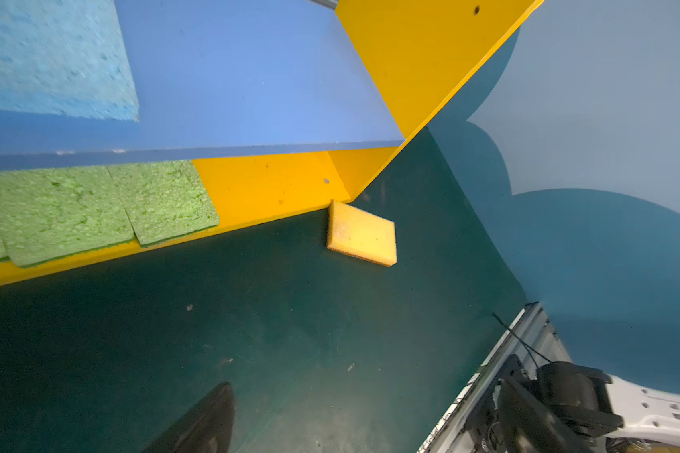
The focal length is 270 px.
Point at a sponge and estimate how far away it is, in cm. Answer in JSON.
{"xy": [361, 234], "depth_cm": 40.5}
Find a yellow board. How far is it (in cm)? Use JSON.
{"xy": [426, 24], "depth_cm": 28.8}
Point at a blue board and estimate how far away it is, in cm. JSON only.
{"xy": [252, 77], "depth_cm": 23.3}
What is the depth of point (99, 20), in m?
0.163
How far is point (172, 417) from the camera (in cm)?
22.7
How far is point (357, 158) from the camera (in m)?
0.403
